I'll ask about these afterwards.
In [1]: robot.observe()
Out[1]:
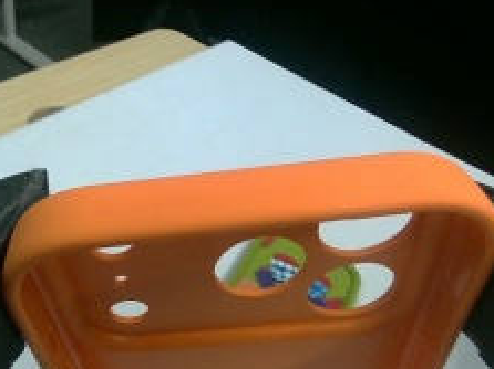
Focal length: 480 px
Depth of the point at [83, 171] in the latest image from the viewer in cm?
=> 36.1 cm
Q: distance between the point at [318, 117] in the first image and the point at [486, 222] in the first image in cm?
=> 42.8 cm
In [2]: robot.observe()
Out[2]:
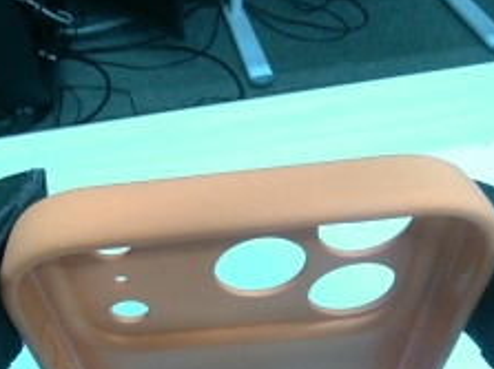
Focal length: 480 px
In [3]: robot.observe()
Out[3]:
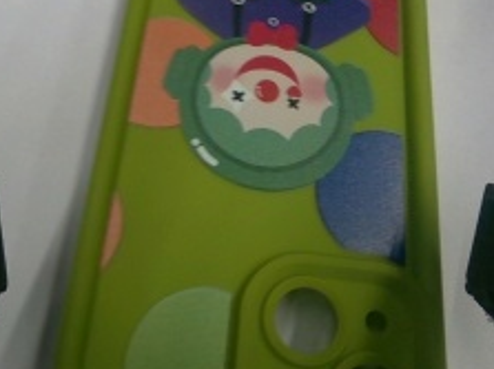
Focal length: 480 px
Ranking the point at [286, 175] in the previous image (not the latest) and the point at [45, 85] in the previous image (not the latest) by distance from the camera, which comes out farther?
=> the point at [45, 85] in the previous image (not the latest)
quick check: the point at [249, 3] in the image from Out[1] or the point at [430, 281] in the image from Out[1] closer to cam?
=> the point at [430, 281] in the image from Out[1]
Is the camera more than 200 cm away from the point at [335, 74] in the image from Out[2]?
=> no
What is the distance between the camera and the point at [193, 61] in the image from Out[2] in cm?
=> 149.2 cm
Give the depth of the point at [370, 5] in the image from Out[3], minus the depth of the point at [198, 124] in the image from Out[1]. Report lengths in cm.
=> -31.4 cm
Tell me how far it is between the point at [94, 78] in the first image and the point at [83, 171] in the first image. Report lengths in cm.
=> 17.5 cm
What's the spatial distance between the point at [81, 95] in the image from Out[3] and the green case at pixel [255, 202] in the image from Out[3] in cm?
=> 5.4 cm
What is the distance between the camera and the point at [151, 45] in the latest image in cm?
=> 11.3 cm
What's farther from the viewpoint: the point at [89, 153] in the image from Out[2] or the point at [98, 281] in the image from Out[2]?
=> the point at [89, 153] in the image from Out[2]
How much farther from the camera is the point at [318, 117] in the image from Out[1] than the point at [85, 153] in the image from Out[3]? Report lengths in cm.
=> 37.8 cm
